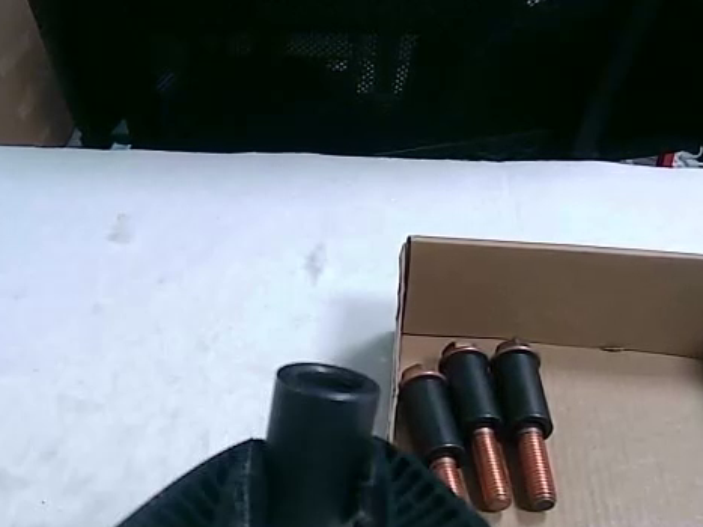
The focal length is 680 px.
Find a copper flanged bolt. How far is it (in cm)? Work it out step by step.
Pixel: (464, 363)
Endpoints: (465, 429), (502, 418)
Apparent size = √((502 − 465)² + (429 − 418)²) = 39 px
Physical size ≈ 1.4 cm
Depth = focal length × physical size ÷ apparent size = 680 × 1.4 ÷ 39 = 24.4 cm
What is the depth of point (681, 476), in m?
0.247
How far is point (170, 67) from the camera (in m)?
0.565
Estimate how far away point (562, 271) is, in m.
0.272
